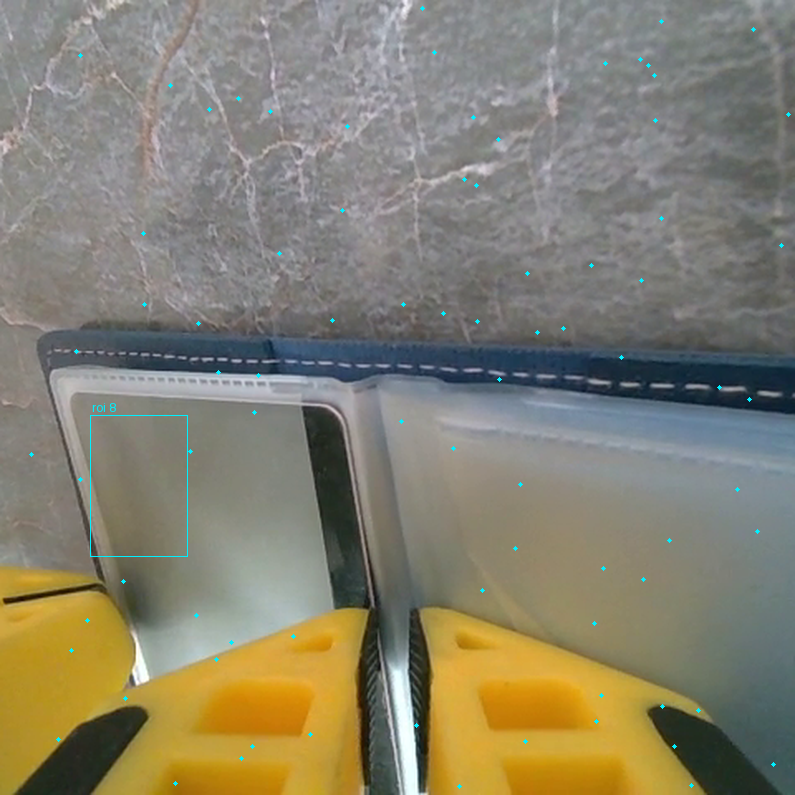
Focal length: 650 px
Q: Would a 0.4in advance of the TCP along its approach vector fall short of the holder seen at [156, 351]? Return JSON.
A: {"estimate": true}
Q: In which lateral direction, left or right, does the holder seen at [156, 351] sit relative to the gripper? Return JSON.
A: {"estimate": "left"}
